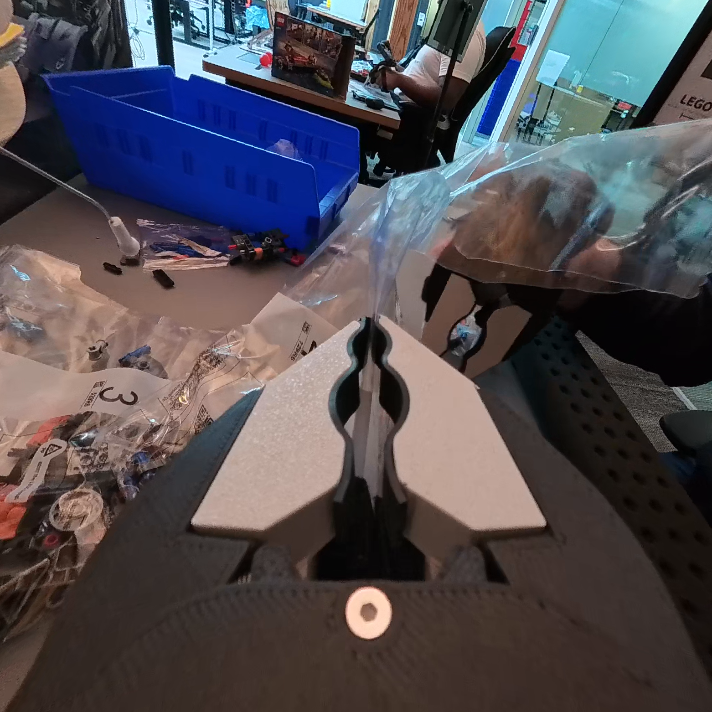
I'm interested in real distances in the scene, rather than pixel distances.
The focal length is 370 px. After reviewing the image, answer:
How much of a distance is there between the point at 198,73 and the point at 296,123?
428.2 centimetres

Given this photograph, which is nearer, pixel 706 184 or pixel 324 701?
pixel 324 701

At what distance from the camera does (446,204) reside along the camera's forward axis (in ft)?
0.532

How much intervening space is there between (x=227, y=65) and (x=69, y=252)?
1476 millimetres

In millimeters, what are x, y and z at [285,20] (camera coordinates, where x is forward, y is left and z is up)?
(1340, 247, 1206)

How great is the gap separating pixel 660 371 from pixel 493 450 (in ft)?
1.513

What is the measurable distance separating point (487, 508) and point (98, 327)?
1.000 feet

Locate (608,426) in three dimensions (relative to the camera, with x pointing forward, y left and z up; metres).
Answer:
(0.310, -0.221, -0.061)

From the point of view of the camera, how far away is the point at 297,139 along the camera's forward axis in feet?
1.771

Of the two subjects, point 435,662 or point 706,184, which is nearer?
point 435,662

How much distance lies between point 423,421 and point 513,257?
0.386 ft

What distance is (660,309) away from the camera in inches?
14.46

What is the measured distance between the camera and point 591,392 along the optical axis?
338mm

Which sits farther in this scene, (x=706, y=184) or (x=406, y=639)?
(x=706, y=184)

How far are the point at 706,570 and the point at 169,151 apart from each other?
0.574m

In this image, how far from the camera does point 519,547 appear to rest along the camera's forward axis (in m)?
0.060

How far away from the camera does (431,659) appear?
0.044 metres

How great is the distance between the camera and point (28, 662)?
0.156m

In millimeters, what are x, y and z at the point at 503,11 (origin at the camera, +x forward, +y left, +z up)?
(4034, -1661, 3832)

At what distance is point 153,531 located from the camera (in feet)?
0.212

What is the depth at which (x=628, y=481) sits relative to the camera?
0.269m
